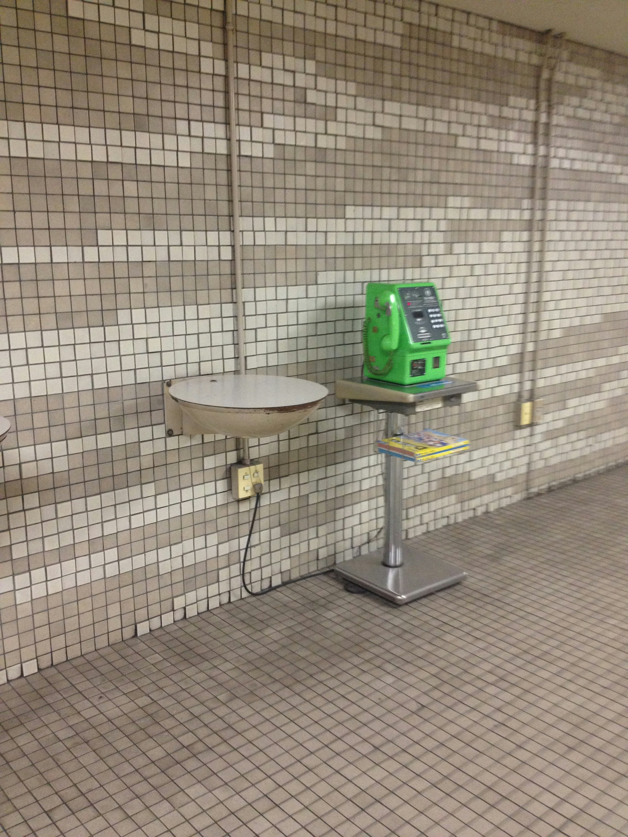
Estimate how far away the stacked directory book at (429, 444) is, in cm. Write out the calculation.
Edge pixels: (385, 454), (463, 437)
Real span: about 33.1 cm
Span in pixels = sqrt((463 - 385)^2 + (454 - 437)^2) = 80 px
Focal length: about 720 px
Depth = focal length * real span / span in pixels = 720 * 33.1 / 80 = 297.9 cm
